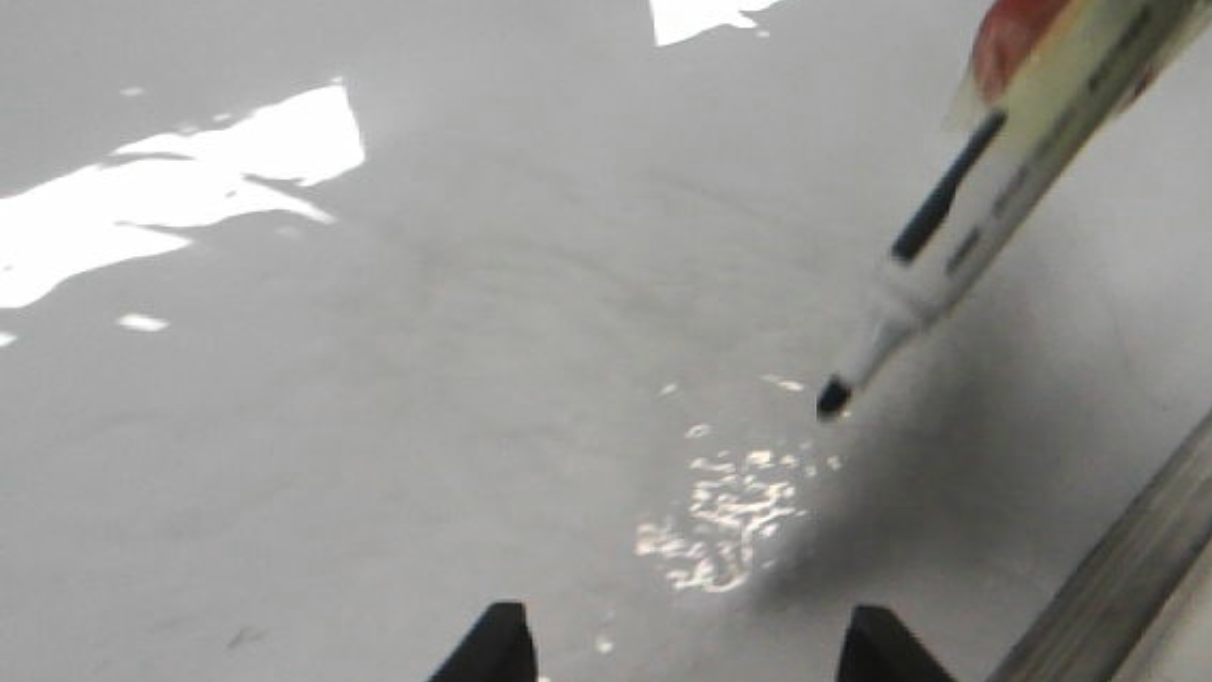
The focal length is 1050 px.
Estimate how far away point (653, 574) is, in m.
0.21
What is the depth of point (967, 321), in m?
0.29
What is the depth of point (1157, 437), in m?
0.30
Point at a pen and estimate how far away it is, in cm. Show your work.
Pixel: (1133, 5)
Opposite edges: (964, 148), (1035, 199)
Size in the image = √((1035 − 964)² + (199 − 148)²) = 87 px
Real size ≈ 1.4 cm
Depth = focal length × real size / size in the image = 1050 × 1.4 / 87 = 16.9 cm
